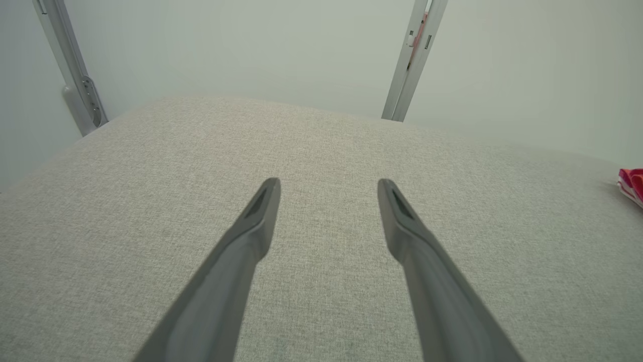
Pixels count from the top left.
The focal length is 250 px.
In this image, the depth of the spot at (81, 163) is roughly 27.1 cm.
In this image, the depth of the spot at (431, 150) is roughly 38.3 cm.
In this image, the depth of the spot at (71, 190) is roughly 23.6 cm.
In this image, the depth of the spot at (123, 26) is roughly 67.9 cm.
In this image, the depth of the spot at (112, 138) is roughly 31.8 cm.
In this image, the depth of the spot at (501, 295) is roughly 20.6 cm.
